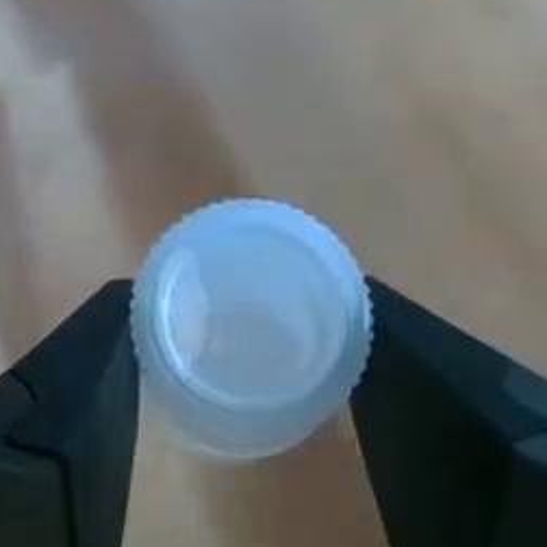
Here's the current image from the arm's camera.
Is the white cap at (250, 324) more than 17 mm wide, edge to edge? Yes
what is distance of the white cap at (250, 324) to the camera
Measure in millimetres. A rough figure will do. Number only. 91
